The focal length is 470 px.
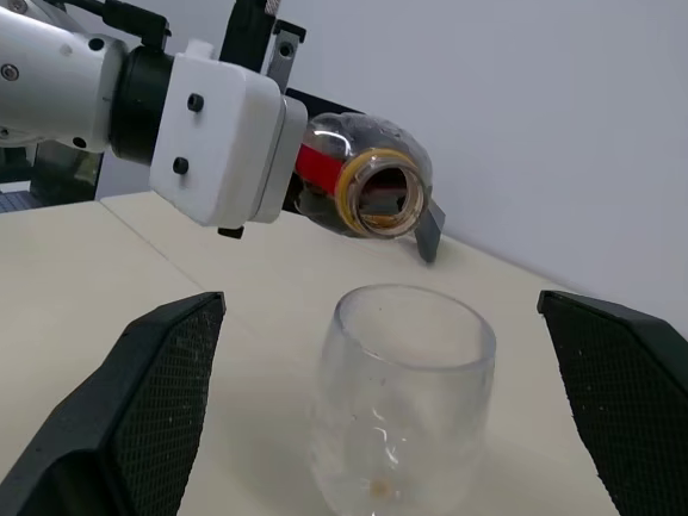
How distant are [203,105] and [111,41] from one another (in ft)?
0.205

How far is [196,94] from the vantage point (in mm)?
149

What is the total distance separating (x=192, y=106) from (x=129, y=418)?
115 millimetres

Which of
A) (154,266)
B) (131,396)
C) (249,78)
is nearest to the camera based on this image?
(131,396)

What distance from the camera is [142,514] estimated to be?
0.064m

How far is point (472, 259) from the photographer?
0.655 m

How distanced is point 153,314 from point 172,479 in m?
0.027

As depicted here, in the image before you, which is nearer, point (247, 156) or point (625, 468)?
point (625, 468)

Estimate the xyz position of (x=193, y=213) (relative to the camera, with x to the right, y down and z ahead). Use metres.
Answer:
(-0.048, -0.014, 0.153)

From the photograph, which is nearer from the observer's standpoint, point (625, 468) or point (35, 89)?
point (625, 468)

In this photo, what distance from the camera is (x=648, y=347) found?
7.1 cm

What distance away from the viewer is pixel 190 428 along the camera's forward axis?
8.0 cm

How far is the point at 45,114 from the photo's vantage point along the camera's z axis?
0.177 m

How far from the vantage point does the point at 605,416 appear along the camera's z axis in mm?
79

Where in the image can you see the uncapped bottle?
(365, 181)

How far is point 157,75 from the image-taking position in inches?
7.12

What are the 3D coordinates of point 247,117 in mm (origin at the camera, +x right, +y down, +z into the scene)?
(-28, -42, 140)

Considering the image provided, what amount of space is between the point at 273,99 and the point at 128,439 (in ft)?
0.361
